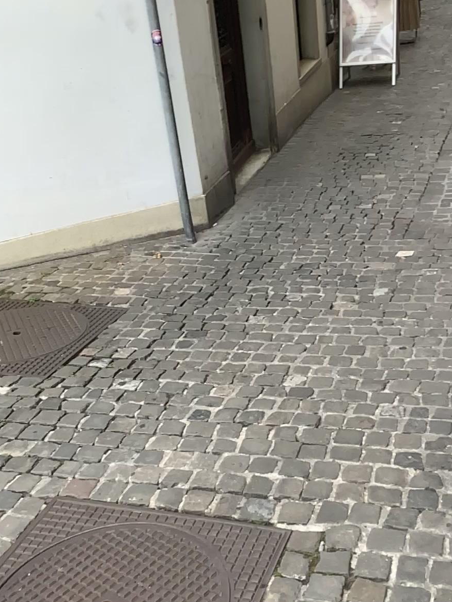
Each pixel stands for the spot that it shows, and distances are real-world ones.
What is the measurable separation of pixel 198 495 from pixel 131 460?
339 millimetres

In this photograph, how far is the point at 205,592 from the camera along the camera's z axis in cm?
217

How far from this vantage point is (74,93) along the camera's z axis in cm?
474

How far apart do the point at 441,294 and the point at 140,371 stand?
59.0 inches

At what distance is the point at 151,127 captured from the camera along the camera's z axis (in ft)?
16.4

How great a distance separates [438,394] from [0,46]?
3.02 meters

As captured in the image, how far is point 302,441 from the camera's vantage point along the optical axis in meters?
2.80

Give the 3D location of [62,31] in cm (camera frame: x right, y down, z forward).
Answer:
(-90, -148, 461)

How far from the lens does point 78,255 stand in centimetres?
499

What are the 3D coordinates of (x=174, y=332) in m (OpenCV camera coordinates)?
(-0.24, 0.15, 3.81)

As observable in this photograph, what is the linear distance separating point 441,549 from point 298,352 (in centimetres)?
138

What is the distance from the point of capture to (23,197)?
15.9 ft

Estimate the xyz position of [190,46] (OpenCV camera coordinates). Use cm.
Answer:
(-21, -154, 503)

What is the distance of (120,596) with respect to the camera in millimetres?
2195

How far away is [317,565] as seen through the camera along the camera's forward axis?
2.20 metres

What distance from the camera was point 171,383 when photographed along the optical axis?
10.9 feet

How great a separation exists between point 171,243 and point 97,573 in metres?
2.95
